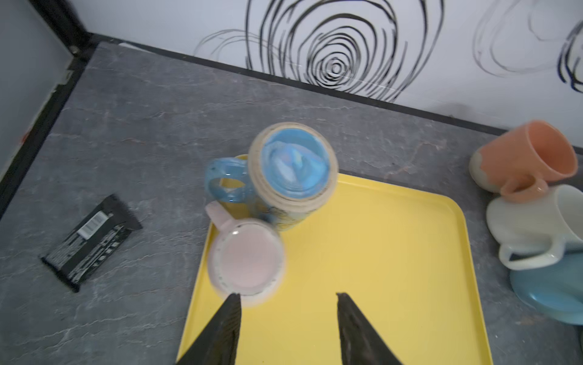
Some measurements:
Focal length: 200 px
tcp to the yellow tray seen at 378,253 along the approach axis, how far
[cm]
15.6

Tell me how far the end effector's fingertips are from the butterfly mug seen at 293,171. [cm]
10.4

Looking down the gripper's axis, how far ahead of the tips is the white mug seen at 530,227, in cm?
17.1

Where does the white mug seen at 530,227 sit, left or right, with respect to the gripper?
right

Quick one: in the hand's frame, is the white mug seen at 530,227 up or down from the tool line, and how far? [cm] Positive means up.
-9.3

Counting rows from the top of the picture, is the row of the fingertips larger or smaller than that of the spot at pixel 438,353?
smaller

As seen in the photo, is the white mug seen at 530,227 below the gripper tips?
no

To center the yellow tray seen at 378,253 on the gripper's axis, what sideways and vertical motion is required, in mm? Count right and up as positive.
[130, -122]

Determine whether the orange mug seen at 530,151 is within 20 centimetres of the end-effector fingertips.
no

